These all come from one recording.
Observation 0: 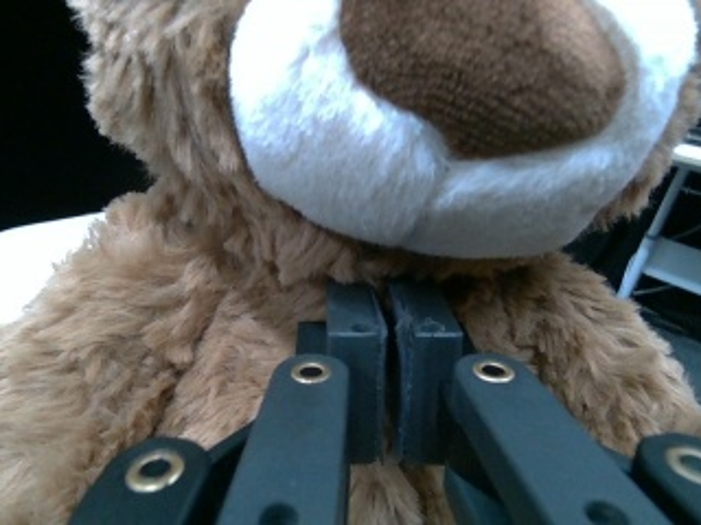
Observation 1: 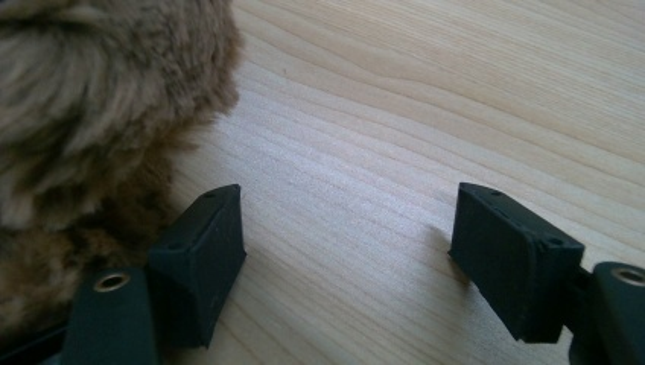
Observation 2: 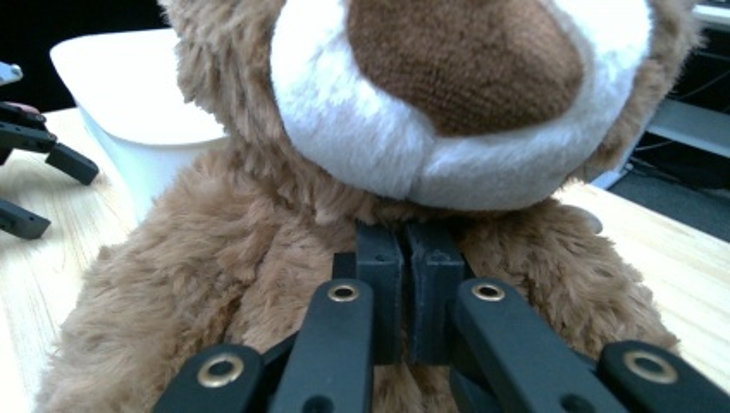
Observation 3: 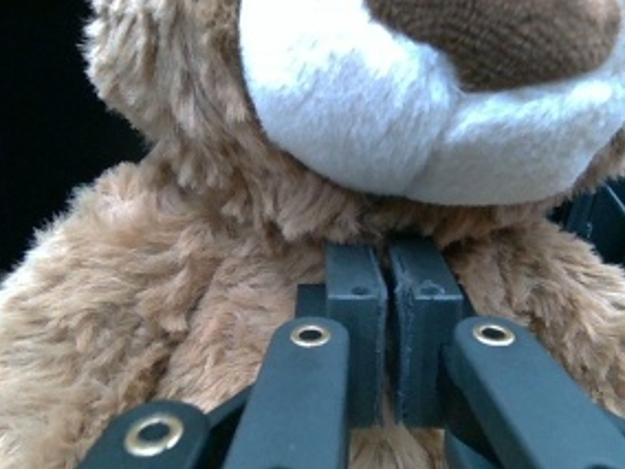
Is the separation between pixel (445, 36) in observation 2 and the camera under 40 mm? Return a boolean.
false
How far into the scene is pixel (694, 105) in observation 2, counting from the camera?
1466 mm
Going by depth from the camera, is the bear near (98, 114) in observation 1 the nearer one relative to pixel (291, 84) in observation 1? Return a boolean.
true
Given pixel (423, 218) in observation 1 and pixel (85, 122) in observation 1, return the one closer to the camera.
pixel (85, 122) in observation 1
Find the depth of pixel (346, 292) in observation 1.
102 mm
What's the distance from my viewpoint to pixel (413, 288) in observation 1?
103 mm
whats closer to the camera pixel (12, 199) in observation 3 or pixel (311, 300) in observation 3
pixel (311, 300) in observation 3
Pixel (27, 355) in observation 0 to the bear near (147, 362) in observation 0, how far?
22 mm
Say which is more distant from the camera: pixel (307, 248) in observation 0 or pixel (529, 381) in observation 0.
pixel (307, 248) in observation 0
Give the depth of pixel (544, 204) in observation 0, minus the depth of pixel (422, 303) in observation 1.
-25 mm
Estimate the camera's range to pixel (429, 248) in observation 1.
110 mm
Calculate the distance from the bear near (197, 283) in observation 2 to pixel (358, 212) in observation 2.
44 mm
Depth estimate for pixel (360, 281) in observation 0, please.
95 mm
